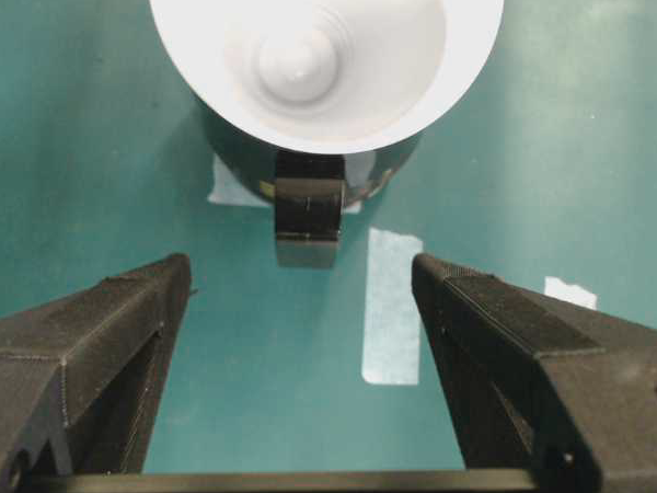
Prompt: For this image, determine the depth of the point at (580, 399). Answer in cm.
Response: ~7.8 cm

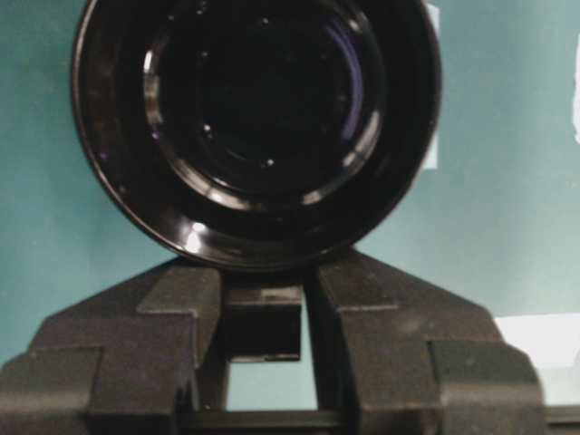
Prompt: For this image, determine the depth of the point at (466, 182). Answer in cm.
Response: ~17.5 cm

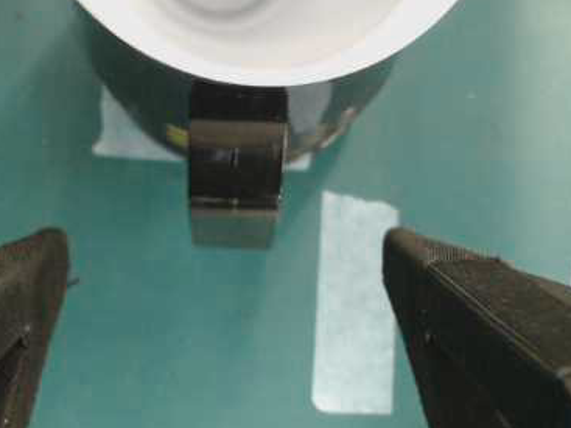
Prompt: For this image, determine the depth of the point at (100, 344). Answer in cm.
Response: ~22.0 cm

